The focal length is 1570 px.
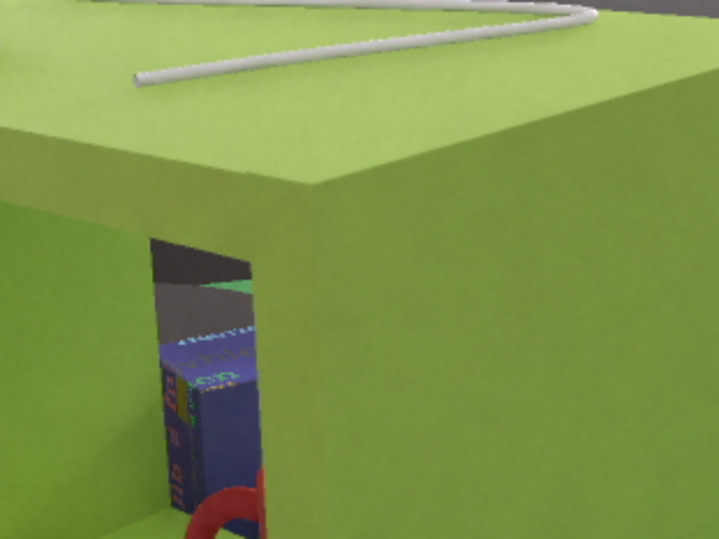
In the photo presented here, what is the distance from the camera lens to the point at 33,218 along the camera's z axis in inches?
24.44

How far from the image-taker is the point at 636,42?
1.387 feet

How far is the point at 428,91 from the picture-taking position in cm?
36.8

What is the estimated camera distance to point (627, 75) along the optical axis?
37.5cm

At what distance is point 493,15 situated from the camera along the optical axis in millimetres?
484
